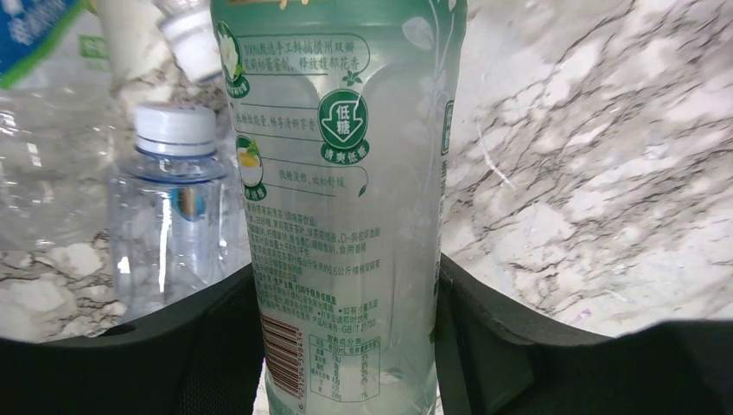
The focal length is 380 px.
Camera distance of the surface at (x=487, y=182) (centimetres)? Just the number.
19.8
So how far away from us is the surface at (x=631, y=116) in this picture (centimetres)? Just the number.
18.3
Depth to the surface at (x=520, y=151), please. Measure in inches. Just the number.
7.5
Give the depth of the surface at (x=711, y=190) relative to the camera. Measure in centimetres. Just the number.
19.5
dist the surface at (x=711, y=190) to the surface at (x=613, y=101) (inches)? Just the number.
3.0
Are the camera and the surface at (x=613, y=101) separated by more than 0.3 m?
no
